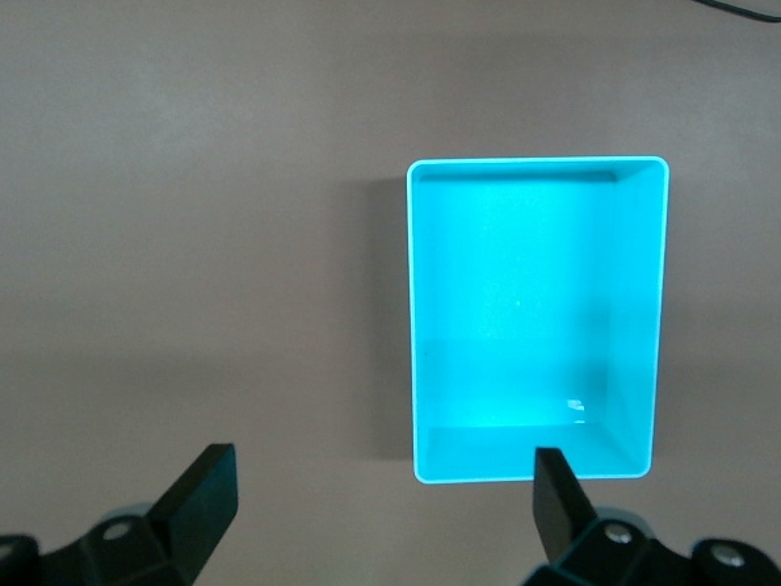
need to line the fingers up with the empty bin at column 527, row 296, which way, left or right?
right
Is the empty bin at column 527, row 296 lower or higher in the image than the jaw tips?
higher
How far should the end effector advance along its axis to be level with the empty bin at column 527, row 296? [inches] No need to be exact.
16
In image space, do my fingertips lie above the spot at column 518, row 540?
yes
